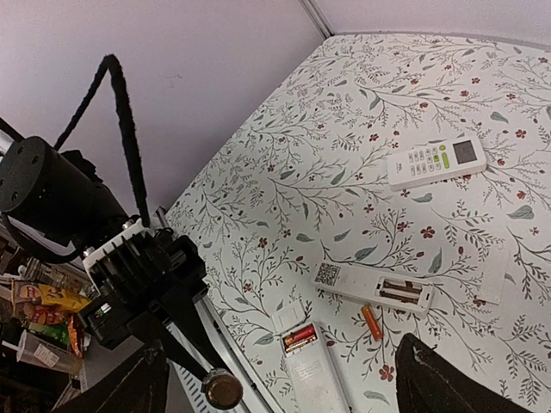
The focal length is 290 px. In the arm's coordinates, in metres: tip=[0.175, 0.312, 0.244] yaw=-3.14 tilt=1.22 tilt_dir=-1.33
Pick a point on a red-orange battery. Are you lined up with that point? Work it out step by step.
Red-orange battery: at (306, 331)
Spot straight below the gripper: (409, 379)
Gap right in the picture ~ -0.109 m
Gap up in the picture ~ 0.077 m
Picture right, in the arm's axes = (cos(yaw), sin(yaw)) = (cos(-3.14), sin(-3.14)) = (-1.000, -0.002)
Picture up, in the arm's axes = (-sin(yaw), cos(yaw)) = (0.002, -1.000)
Move = gap right * picture right + gap up * picture up = -0.109 * (-1.000, -0.002) + 0.077 * (0.002, -1.000) = (0.109, -0.077) m
Target = tip + move = (0.175, 0.312) + (0.109, -0.077) = (0.284, 0.235) m
Distance to move = sqrt(0.109**2 + (-0.077)**2) = 0.133 m
Lined up (within 0.02 m)? 0.133 >= 0.02, so no
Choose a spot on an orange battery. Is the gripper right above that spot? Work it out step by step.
Orange battery: at (366, 310)
Spot straight below the gripper: (409, 379)
Gap right in the picture ~ -0.033 m
Gap up in the picture ~ 0.087 m
Picture right, in the arm's axes = (cos(yaw), sin(yaw)) = (cos(-3.14), sin(-3.14)) = (-1.000, -0.002)
Picture up, in the arm's axes = (-sin(yaw), cos(yaw)) = (0.002, -1.000)
Move = gap right * picture right + gap up * picture up = -0.033 * (-1.000, -0.002) + 0.087 * (0.002, -1.000) = (0.033, -0.087) m
Target = tip + move = (0.175, 0.312) + (0.033, -0.087) = (0.208, 0.225) m
Distance to move = sqrt(0.033**2 + (-0.087)**2) = 0.093 m
Lined up (within 0.02 m)? 0.093 >= 0.02, so no
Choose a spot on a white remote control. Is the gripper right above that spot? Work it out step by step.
White remote control: at (452, 158)
Spot straight below the gripper: (409, 379)
Gap right in the picture ~ 0.127 m
Gap up in the picture ~ 0.237 m
Picture right, in the arm's axes = (cos(yaw), sin(yaw)) = (cos(-3.14), sin(-3.14)) = (-1.000, -0.002)
Picture up, in the arm's axes = (-sin(yaw), cos(yaw)) = (0.002, -1.000)
Move = gap right * picture right + gap up * picture up = 0.127 * (-1.000, -0.002) + 0.237 * (0.002, -1.000) = (-0.127, -0.237) m
Target = tip + move = (0.175, 0.312) + (-0.127, -0.237) = (0.048, 0.075) m
Distance to move = sqrt((-0.127)**2 + (-0.237)**2) = 0.269 m
Lined up (within 0.02 m)? 0.269 >= 0.02, so no
